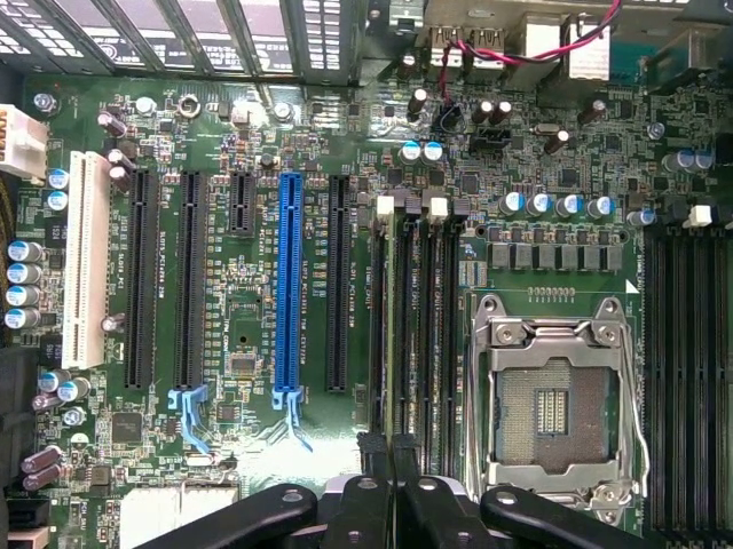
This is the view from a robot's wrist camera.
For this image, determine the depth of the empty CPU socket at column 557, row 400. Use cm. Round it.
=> Depth: 20 cm.
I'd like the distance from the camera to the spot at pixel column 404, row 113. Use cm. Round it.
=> 20 cm, roughly.
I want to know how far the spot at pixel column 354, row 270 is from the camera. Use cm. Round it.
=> The spot at pixel column 354, row 270 sits about 20 cm away.
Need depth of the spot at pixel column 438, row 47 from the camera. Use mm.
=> Roughly 189 mm.
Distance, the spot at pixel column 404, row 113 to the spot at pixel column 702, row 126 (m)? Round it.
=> The distance is about 0.14 m.
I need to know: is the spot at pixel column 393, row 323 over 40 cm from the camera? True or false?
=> false
